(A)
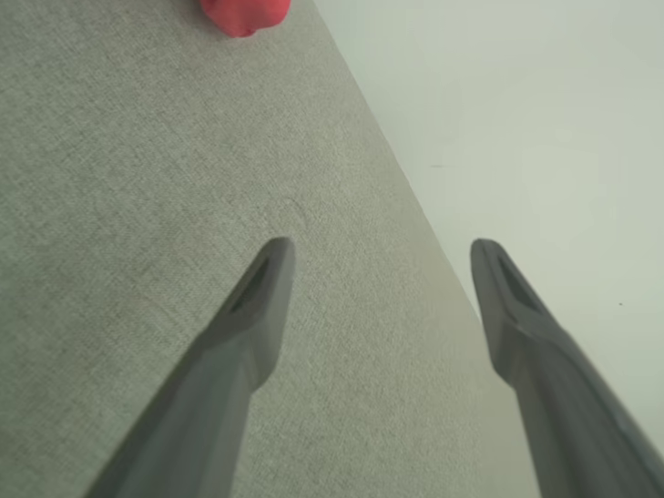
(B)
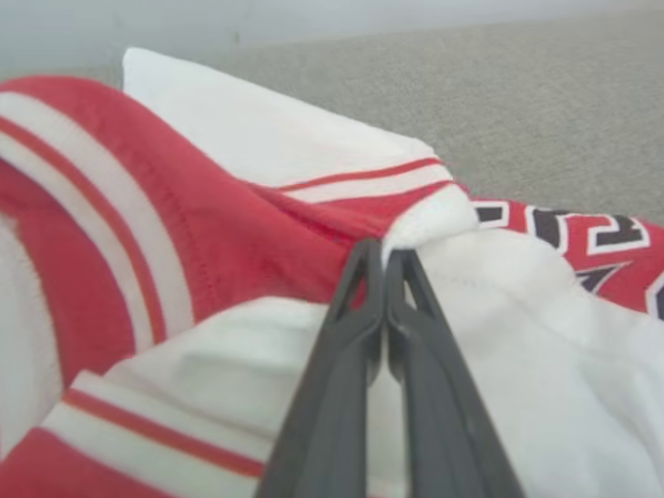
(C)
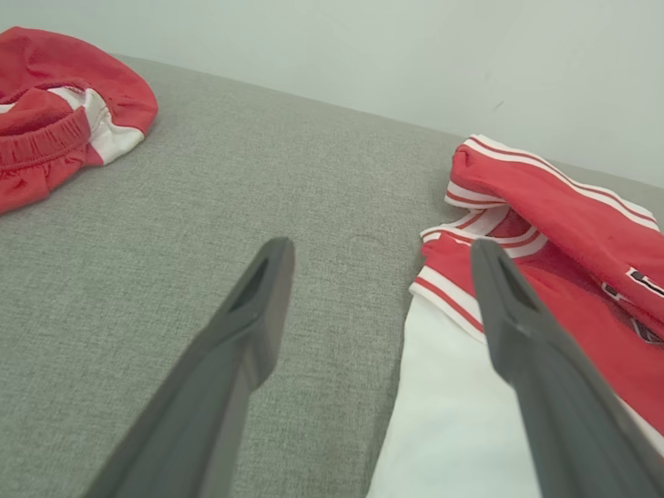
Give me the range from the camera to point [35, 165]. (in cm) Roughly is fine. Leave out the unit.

25

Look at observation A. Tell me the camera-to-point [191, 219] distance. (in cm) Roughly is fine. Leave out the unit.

19

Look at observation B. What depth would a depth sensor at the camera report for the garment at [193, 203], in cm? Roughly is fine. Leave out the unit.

15

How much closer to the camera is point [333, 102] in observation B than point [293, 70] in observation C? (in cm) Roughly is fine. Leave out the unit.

41

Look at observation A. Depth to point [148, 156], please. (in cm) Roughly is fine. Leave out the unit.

18

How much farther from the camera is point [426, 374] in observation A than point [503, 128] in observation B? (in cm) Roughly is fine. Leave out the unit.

12

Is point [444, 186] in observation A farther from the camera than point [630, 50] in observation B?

Yes.

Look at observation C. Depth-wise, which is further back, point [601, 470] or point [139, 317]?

point [139, 317]

